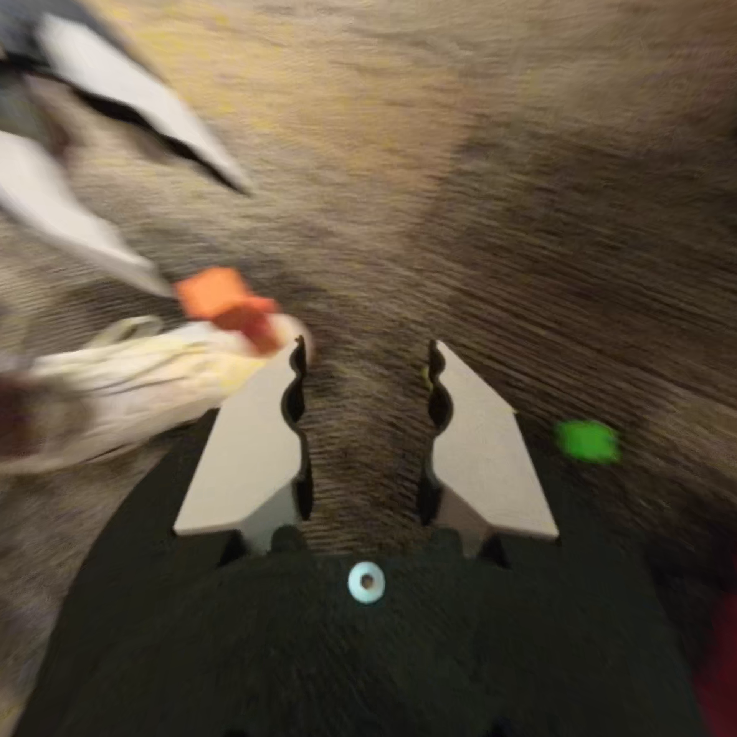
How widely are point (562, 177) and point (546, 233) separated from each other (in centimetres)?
5.8

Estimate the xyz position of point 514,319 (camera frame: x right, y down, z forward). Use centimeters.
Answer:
(13.9, -4.7, 29.5)

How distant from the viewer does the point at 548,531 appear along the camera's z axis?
0.200ft

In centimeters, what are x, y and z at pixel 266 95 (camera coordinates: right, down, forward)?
(-12.3, -32.8, 37.2)

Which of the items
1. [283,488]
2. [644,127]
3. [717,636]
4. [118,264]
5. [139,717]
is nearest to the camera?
[139,717]

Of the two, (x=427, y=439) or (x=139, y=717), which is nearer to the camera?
(x=139, y=717)

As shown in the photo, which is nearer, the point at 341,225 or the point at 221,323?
the point at 221,323

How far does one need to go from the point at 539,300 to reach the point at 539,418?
0.111m

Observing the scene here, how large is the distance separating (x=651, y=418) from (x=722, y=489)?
73 mm

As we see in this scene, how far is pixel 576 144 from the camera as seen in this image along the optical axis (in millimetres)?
304

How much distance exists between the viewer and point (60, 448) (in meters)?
0.237

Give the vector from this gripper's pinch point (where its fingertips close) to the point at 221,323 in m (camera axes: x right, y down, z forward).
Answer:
(-0.090, -0.013, 0.037)

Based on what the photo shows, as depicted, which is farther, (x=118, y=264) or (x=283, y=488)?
(x=118, y=264)

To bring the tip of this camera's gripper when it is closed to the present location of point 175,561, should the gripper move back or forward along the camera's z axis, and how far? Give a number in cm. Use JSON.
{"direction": "back", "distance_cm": 9.7}

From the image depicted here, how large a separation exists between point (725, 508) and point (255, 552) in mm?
372

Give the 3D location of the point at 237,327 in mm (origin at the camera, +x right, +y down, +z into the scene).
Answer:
(-87, -27, 205)

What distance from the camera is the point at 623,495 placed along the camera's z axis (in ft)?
0.866

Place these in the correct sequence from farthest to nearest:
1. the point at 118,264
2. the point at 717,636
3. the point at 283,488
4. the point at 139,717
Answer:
the point at 717,636
the point at 118,264
the point at 283,488
the point at 139,717

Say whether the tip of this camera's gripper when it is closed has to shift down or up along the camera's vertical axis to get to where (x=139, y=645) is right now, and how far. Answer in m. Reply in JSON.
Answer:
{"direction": "down", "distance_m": 0.053}

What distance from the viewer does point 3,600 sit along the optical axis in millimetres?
336

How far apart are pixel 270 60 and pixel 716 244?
20.25 inches

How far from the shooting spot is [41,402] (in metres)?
0.223

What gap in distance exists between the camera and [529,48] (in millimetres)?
323

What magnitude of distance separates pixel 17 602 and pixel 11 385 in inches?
11.45

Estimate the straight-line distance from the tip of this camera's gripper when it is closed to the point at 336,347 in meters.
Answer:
0.171

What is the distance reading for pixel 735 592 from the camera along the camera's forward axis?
24.1 cm

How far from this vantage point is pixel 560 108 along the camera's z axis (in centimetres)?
31.0
